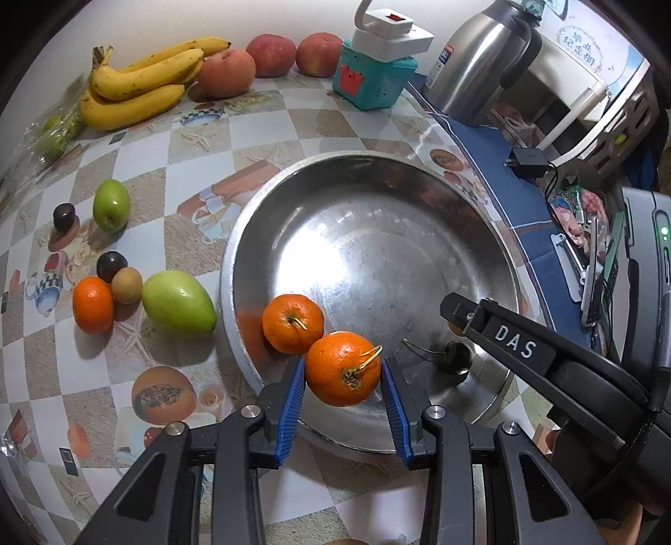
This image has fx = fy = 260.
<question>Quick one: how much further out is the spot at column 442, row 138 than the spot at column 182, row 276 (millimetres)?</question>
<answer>155 millimetres.</answer>
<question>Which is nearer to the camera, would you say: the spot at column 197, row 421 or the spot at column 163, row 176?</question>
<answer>The spot at column 197, row 421.</answer>
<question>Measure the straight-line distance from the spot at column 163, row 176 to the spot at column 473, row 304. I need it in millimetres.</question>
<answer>273 millimetres.</answer>
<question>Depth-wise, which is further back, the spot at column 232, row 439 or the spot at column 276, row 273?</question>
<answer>The spot at column 276, row 273.</answer>
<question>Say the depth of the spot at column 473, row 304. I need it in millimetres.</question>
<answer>145 millimetres.</answer>
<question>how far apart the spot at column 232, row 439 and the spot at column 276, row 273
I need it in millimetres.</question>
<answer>128 millimetres.</answer>
